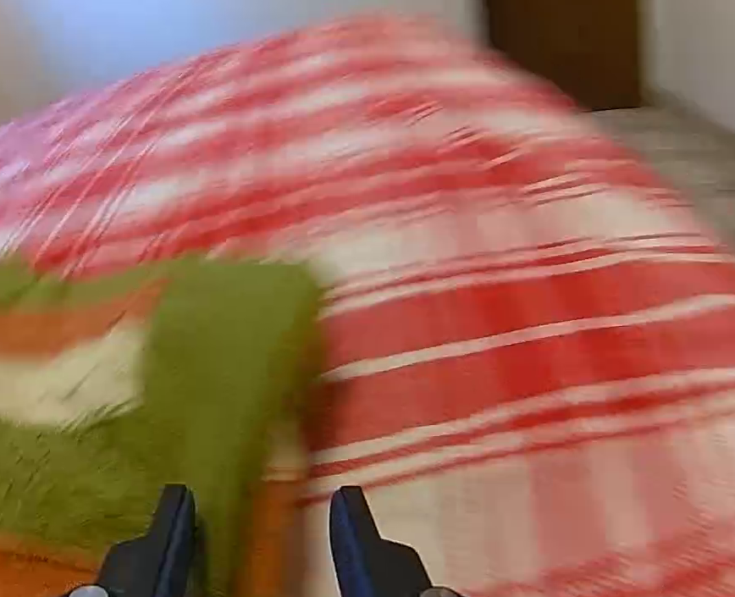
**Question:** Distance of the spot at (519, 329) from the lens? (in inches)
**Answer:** 8.4 in

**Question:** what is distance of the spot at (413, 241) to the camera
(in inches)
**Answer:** 10.9 in

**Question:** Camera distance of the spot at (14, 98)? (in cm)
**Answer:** 176.4 cm

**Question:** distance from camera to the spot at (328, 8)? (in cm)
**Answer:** 185.9 cm

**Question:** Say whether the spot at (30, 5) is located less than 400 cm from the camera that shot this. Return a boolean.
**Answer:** true

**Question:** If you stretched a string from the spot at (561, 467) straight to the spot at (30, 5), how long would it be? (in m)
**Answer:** 2.359 m

